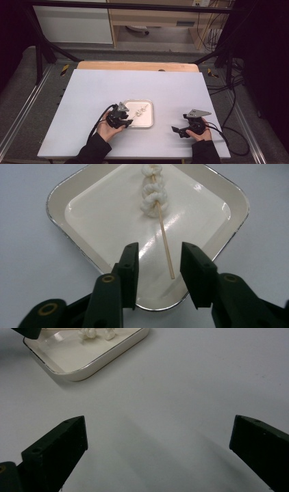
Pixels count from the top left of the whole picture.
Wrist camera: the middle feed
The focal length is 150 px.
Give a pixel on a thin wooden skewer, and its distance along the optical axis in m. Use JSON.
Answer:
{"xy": [165, 242], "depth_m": 0.137}

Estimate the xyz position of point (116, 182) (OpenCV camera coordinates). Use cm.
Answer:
(-3.2, -7.0, 16.4)

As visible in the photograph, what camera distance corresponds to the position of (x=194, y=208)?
0.512 ft

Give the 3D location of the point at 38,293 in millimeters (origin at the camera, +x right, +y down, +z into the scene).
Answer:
(-88, 39, 122)

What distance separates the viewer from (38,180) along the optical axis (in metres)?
0.163

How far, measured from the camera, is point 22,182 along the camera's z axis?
161mm

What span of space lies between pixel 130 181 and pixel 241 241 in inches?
5.24

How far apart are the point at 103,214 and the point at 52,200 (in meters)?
0.047

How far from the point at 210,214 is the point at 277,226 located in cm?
7.3

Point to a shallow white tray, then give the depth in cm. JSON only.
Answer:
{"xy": [217, 237], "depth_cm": 14.5}

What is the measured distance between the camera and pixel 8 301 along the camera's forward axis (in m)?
0.119

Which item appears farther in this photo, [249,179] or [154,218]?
[249,179]

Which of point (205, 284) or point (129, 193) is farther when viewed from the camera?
point (129, 193)

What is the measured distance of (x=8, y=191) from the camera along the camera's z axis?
0.157 metres

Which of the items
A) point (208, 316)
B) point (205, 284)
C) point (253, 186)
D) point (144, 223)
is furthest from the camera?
point (253, 186)

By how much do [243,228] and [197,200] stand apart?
5.6 cm

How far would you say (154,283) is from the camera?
127mm

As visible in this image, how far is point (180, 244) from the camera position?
0.141 metres

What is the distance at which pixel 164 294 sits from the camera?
0.124 metres
